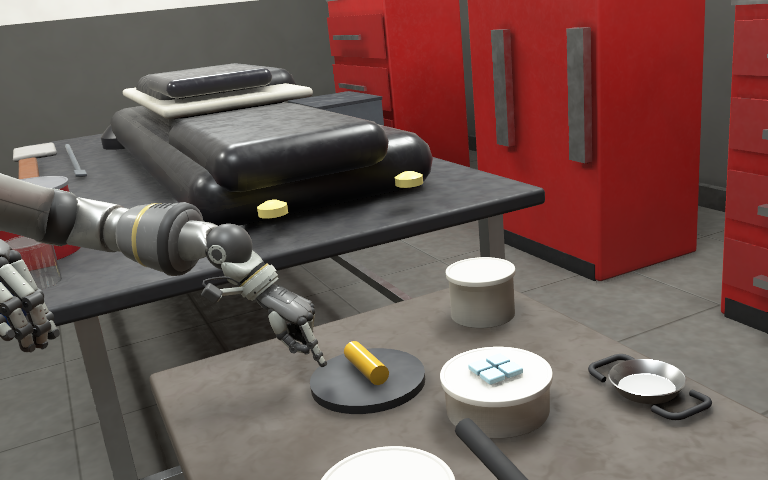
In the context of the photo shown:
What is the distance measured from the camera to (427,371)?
1.152 m

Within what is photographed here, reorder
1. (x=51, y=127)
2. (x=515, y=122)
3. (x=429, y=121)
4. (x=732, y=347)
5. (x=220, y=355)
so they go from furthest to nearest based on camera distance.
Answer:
(x=51, y=127) > (x=429, y=121) > (x=515, y=122) > (x=732, y=347) > (x=220, y=355)

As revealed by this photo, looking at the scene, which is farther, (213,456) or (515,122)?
(515,122)

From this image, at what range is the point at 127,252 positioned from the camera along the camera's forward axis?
1147 millimetres

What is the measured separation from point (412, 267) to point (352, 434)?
265.7 cm

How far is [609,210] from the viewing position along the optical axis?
3147 millimetres

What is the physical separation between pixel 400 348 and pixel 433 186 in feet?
2.825

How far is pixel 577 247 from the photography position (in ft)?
10.869

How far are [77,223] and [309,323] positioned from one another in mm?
412

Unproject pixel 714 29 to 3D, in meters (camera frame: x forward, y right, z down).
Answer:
(3.857, 1.758, -1.120)

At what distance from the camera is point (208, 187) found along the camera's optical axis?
1.733 metres

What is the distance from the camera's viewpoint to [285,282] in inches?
142.98

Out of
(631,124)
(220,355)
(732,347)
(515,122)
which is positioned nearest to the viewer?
(220,355)

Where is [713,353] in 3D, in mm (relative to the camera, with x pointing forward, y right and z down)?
(2540, 1154, 398)

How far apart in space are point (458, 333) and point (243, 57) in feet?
18.490

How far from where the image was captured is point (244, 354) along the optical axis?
1.276 meters

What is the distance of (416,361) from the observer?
1155 mm

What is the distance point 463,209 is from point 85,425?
1.590 metres

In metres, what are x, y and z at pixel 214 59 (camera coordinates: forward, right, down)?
(6.330, -1.480, -1.576)

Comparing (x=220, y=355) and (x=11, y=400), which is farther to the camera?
(x=11, y=400)

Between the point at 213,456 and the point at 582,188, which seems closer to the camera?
the point at 213,456

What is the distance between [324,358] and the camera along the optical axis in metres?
1.230

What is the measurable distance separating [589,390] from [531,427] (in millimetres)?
137
